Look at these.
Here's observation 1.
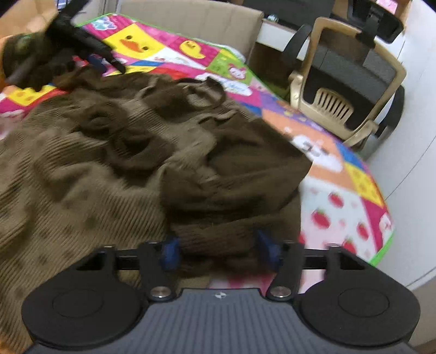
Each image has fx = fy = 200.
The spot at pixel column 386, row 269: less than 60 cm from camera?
Yes

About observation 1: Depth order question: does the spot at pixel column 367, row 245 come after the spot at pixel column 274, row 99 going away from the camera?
No

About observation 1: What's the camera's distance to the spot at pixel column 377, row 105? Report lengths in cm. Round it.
67

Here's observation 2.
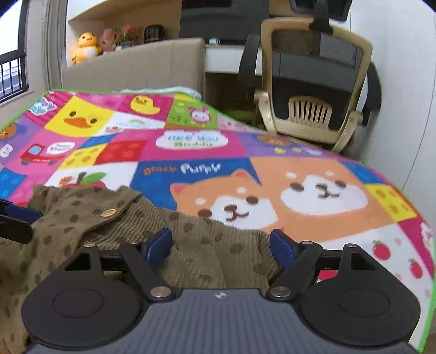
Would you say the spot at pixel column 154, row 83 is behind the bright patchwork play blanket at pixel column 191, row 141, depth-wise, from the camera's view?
Yes

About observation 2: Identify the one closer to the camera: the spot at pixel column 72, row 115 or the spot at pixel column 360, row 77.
spot at pixel column 72, row 115

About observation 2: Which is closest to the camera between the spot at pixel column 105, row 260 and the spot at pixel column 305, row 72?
spot at pixel column 105, row 260

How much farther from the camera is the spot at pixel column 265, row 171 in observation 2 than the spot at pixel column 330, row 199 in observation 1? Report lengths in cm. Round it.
5

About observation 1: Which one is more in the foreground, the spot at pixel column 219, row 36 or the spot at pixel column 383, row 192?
spot at pixel column 383, row 192

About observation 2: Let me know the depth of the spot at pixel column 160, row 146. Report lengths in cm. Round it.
38

